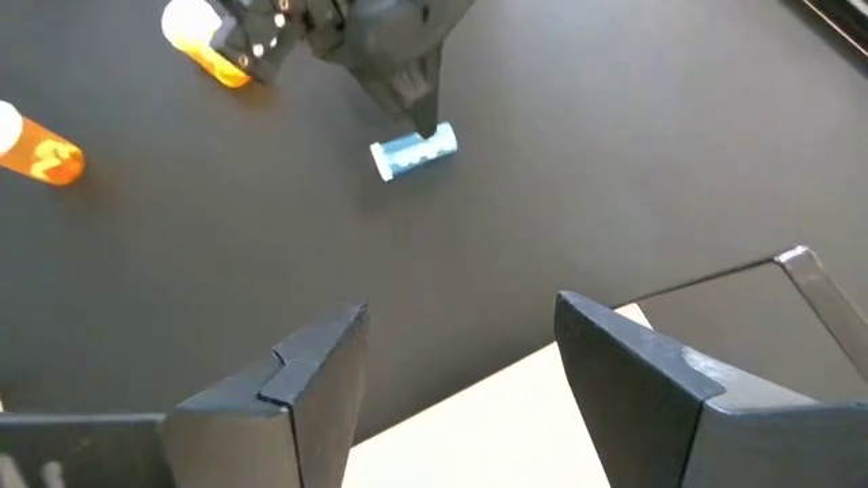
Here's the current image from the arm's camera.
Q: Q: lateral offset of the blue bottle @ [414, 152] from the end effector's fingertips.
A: Left by 0.025m
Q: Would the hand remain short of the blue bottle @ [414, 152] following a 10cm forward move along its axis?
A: Yep
